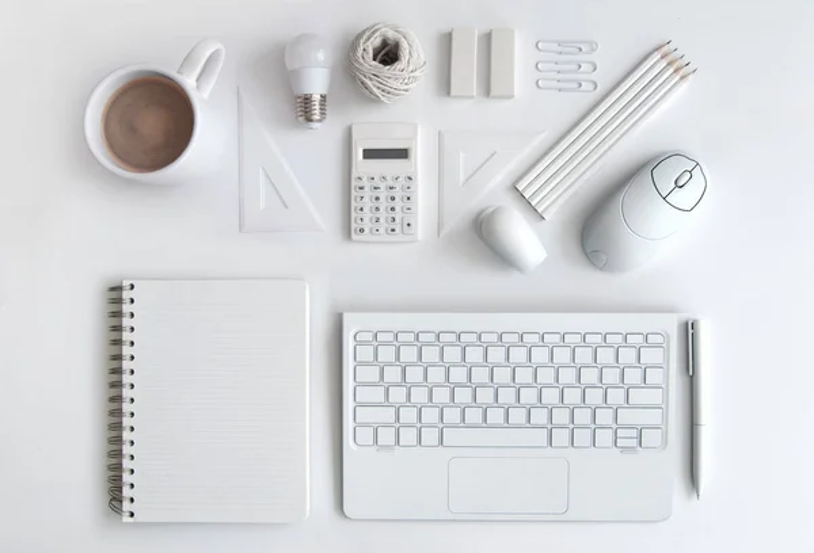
[INFO] the white mug depth from viewpoint: 0.767 meters
[INFO] camera depth of the white pen: 0.807 meters
[INFO] measured depth of the spiral notebook: 0.808 meters
[INFO] distance from the white pen located at (699,401) to the white pencil located at (612,141): 0.227 meters
[INFO] the white pencil located at (612,141) range from camera: 0.802 meters
[INFO] the white laptop keyboard z-depth: 0.808 meters
[INFO] range to the spot at (56,29): 0.817 meters
[INFO] measured depth of the spot at (441,422): 0.809 meters
